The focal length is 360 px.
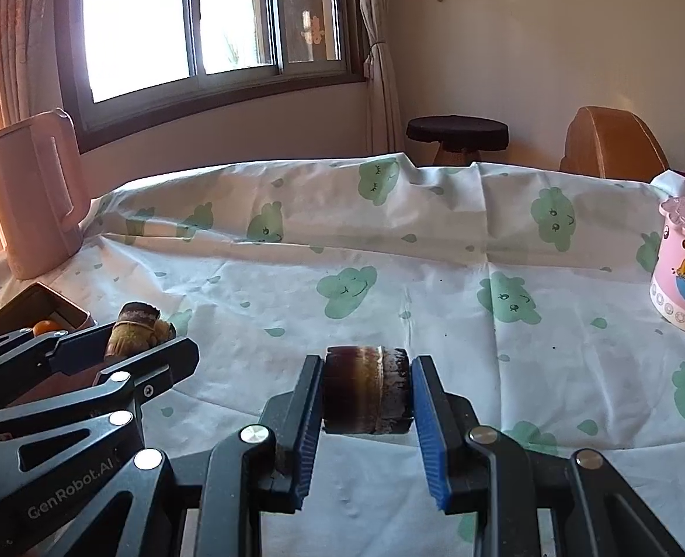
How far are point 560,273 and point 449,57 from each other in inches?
90.22

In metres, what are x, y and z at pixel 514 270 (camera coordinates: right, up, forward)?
(0.144, 0.007, 0.277)

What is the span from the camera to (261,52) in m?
1.530

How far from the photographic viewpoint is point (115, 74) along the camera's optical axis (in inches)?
38.79

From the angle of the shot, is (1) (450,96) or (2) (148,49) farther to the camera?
(1) (450,96)

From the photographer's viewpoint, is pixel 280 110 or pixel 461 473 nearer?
pixel 461 473

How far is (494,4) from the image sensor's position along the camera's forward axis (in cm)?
161.9

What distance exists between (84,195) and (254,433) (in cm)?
46.6

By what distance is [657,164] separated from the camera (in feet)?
2.488

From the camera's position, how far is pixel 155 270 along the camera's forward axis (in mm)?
327

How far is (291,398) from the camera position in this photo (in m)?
0.096

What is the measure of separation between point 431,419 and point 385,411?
2.9cm

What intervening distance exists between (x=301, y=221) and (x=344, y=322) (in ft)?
0.471

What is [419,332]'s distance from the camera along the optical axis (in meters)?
0.230

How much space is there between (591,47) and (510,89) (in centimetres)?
63.9

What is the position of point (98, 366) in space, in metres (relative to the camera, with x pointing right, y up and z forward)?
(-0.133, -0.048, 0.158)

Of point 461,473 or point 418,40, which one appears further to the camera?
point 418,40

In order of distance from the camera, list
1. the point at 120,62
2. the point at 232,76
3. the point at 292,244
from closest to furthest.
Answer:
the point at 292,244 → the point at 120,62 → the point at 232,76

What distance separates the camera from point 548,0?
141.1 centimetres

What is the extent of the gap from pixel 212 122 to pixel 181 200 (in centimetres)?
113.2

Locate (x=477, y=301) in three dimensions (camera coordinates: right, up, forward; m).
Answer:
(0.098, -0.017, 0.247)

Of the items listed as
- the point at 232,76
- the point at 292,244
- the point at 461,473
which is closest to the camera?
the point at 461,473

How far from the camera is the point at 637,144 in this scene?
820mm
